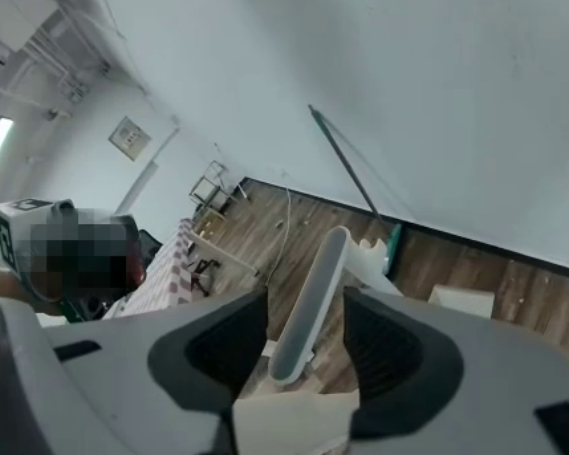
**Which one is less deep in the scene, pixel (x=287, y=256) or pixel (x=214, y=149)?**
Pixel (x=287, y=256).

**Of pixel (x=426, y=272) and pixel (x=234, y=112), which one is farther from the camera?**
Pixel (x=234, y=112).

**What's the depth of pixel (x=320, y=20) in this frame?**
Around 0.27 m.

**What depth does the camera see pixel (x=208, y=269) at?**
Around 2.39 m.

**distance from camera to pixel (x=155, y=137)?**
Around 2.59 m.

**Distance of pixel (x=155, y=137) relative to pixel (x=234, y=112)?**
Around 2.41 m.

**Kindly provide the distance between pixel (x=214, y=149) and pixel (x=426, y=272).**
Around 2.92 m.

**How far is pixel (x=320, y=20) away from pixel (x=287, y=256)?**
Around 1.38 m.

